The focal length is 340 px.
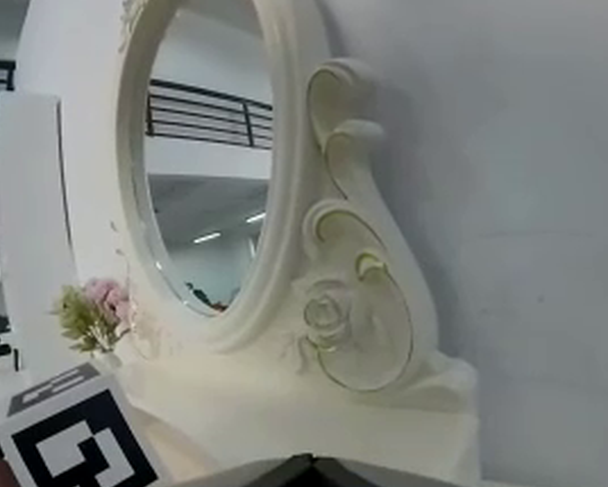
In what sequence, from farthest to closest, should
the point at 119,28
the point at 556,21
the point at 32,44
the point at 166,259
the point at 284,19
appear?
the point at 32,44 > the point at 119,28 > the point at 166,259 > the point at 284,19 > the point at 556,21

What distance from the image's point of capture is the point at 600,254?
0.704 feet

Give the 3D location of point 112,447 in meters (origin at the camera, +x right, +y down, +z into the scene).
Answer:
(-0.091, 0.093, 0.131)

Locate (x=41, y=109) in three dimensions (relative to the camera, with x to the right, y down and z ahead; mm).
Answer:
(-1070, -583, 1208)

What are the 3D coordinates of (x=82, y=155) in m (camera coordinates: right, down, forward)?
(-0.713, -0.304, 1.013)

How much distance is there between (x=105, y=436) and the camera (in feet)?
0.432

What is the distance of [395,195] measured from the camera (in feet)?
1.078

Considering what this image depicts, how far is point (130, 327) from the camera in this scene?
0.691 metres

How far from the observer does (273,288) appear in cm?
36.5

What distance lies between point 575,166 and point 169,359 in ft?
2.172

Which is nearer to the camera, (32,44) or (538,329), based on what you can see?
(538,329)

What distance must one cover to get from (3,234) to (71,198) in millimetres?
295

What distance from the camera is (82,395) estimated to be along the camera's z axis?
0.445 ft

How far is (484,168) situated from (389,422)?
0.783 feet

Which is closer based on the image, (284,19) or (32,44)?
(284,19)

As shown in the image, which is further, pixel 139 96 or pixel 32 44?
pixel 32 44

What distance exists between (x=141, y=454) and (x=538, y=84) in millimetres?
365

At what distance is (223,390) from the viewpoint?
0.461 metres

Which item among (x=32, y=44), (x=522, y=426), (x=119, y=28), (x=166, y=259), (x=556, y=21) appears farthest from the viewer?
(x=32, y=44)

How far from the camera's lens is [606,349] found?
0.681 feet

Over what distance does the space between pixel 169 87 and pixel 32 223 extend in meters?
0.958

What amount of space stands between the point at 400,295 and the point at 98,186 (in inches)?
37.25

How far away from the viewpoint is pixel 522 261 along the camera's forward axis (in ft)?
0.836
